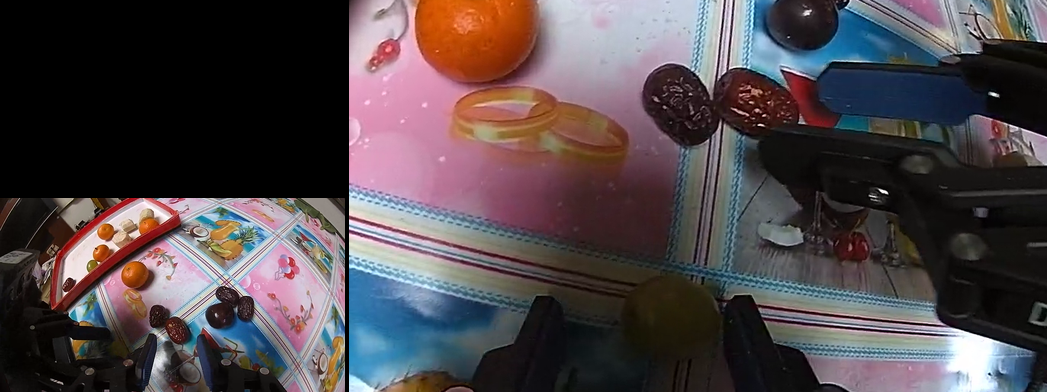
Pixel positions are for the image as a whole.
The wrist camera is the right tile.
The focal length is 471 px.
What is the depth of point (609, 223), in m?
0.138
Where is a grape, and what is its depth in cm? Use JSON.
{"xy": [669, 316], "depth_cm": 11.8}
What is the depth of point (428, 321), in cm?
11.7
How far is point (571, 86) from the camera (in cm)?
14.6
